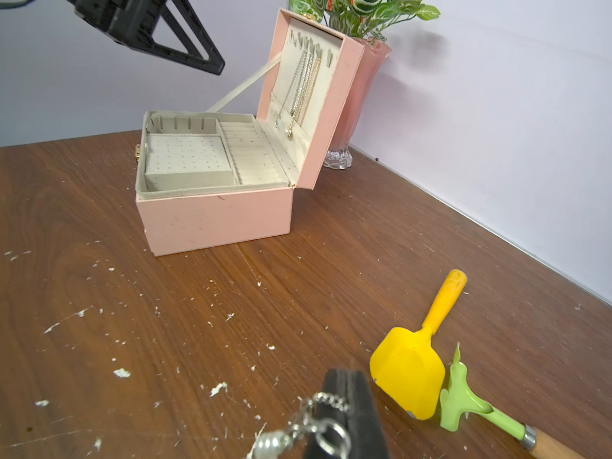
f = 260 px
Which is farther away in this picture, pixel <85, 283> or pixel <287, 385>? -> pixel <85, 283>
Which is farther away in this picture, pixel <507, 109> or pixel <100, 103>? -> pixel <100, 103>
Which is farther away in this picture, pixel <64, 352> or pixel <46, 234>? -> pixel <46, 234>
Along the viewing direction, how far away is pixel <331, 244> in mm? A rough figure will do. Just the number. -> 412
